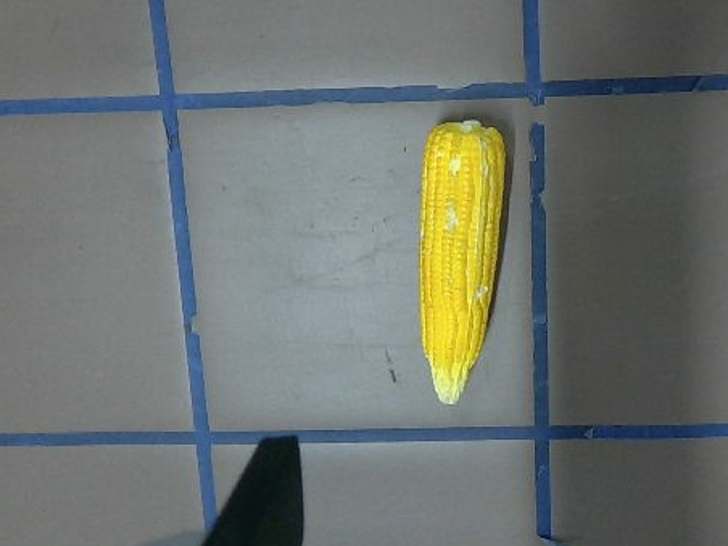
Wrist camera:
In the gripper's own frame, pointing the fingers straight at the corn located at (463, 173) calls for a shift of 2cm left and 3cm up.
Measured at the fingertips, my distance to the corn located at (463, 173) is 28cm.
